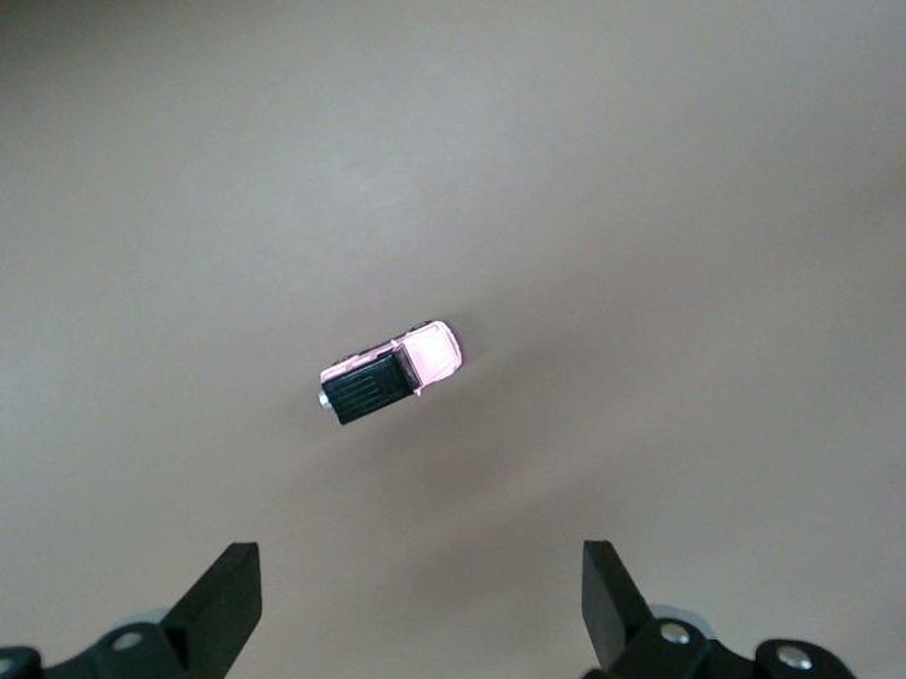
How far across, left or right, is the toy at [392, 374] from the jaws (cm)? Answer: Left: 4.6 centimeters.
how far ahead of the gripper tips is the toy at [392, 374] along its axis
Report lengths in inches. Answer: Roughly 12.2 inches.
